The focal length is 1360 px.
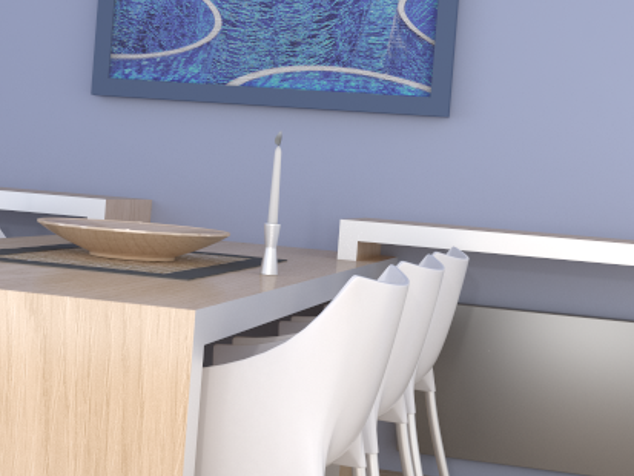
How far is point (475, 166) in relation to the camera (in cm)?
455

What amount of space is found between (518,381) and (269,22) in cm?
145

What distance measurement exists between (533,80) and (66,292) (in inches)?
96.4

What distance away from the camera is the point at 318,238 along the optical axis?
4.66 meters

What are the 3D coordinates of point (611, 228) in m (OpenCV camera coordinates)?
(0.94, -0.03, 4.46)

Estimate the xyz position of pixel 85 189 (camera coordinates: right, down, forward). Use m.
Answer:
(-0.83, -0.17, 4.83)

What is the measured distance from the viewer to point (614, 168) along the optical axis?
175 inches

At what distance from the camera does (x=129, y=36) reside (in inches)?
185

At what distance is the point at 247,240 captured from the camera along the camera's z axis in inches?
186

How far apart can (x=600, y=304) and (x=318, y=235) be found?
952mm

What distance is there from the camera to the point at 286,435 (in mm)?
2453

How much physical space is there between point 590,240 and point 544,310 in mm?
518

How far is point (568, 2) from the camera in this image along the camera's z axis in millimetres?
4471

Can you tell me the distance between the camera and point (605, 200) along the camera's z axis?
447cm

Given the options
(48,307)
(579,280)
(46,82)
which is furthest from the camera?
(46,82)

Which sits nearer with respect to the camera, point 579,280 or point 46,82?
point 579,280

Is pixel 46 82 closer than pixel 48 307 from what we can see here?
No

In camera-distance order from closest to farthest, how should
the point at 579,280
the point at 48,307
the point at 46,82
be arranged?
the point at 48,307
the point at 579,280
the point at 46,82

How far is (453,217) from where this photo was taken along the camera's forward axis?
4.57 m

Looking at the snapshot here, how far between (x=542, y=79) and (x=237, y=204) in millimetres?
1111

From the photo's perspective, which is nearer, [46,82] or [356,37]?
[356,37]

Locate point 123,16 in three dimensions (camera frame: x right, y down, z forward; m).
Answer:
(-0.68, -0.78, 4.71)

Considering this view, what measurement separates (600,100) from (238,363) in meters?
2.35
